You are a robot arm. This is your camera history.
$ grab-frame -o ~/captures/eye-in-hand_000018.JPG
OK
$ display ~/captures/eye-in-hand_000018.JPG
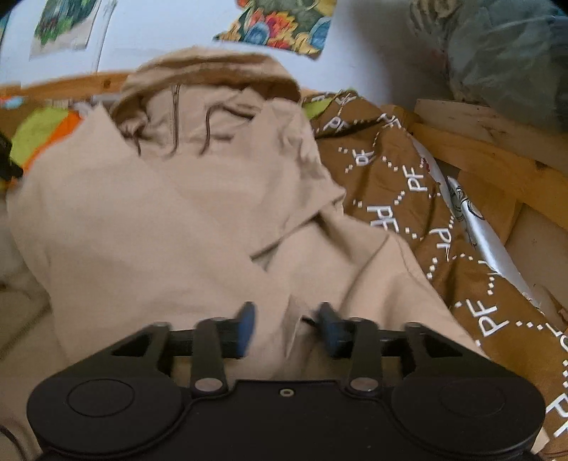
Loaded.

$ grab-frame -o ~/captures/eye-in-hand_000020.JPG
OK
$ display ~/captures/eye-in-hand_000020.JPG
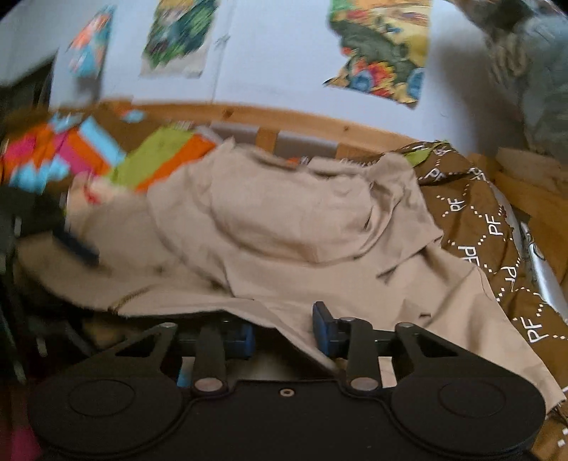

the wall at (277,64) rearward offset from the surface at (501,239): 12 inches
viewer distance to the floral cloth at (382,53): 20 inches
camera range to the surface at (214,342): 3 inches
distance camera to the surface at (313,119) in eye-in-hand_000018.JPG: 15 inches
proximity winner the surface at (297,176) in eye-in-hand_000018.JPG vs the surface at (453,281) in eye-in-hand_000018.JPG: The surface at (453,281) in eye-in-hand_000018.JPG
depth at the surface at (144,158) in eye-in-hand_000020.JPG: 19 inches
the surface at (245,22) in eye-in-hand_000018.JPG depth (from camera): 17 inches
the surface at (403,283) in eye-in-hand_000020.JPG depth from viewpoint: 10 inches
